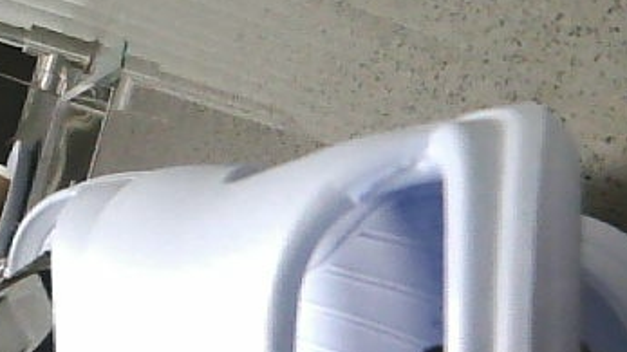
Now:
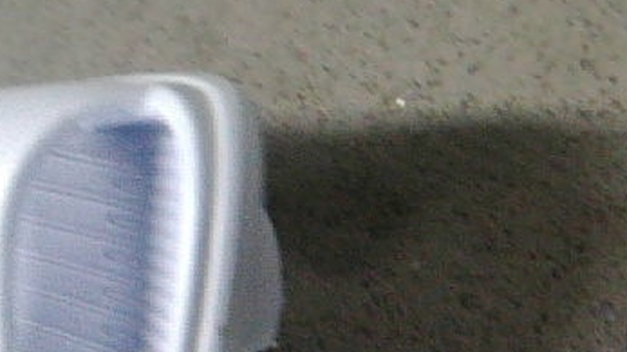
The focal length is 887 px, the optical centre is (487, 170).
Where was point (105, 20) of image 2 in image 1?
[425, 103]
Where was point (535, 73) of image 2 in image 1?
out of view
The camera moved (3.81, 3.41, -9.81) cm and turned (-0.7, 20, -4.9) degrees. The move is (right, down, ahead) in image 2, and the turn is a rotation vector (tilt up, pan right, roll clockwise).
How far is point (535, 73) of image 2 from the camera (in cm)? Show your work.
Same point in image 1: out of view, so can't triangulate
Estimated depth ≈ 28.6 cm
